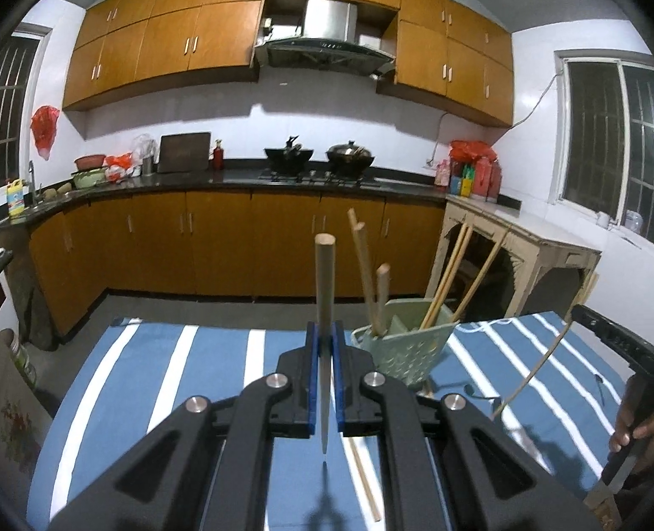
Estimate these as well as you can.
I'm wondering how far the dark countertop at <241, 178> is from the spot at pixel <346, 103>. 0.99 metres
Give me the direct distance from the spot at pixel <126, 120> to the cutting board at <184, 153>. 0.70 metres
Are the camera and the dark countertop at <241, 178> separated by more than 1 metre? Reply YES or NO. YES
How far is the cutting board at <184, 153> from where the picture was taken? 1.56 metres
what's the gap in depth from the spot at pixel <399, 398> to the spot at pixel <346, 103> 1.58 metres
